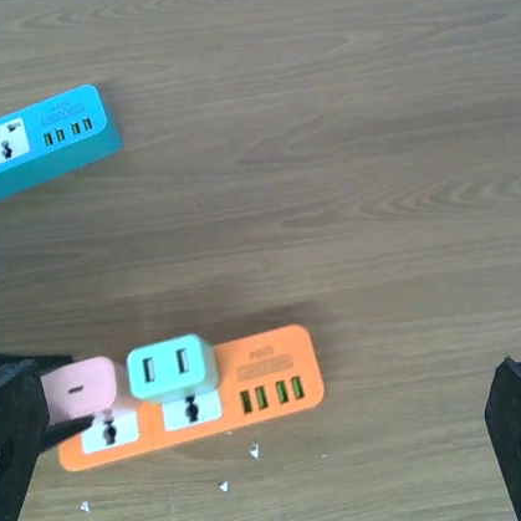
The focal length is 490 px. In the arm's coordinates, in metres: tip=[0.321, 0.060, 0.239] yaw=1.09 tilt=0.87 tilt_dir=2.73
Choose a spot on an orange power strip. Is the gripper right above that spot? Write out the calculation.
Orange power strip: at (270, 377)
Spot straight below the gripper: (298, 422)
Gap right in the image ≈ -0.015 m
Gap up in the image ≈ 0.024 m
Image right, in the arm's axes = (cos(yaw), sin(yaw)) = (cos(1.09), sin(1.09)) = (0.462, 0.887)
Image up, in the arm's axes = (-sin(yaw), cos(yaw)) = (-0.887, 0.462)
Move = gap right · image right + gap up · image up = -0.015 · (0.462, 0.887) + 0.024 · (-0.887, 0.462) = (-0.028, -0.002) m
New position = tip + move = (0.321, 0.060) + (-0.028, -0.002) = (0.293, 0.058) m
Length of the move = √((-0.028)² + (-0.002)²) = 0.028 m
Lined up (within 0.02 m)? 0.028 ≥ 0.02, so no
